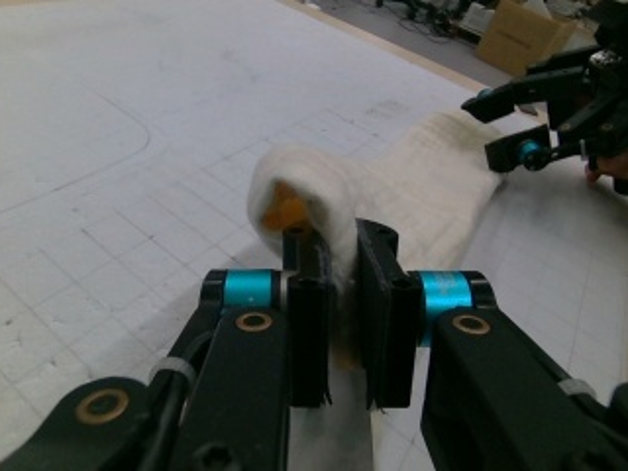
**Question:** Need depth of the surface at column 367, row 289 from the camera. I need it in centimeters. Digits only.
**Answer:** 9.3

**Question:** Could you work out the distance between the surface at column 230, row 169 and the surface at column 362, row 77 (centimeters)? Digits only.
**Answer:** 21.8

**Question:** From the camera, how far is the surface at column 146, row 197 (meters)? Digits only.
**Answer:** 0.221

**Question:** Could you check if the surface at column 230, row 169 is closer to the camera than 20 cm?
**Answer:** No

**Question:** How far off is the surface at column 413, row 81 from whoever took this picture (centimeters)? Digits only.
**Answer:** 43.9

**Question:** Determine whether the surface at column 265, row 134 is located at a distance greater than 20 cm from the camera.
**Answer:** Yes

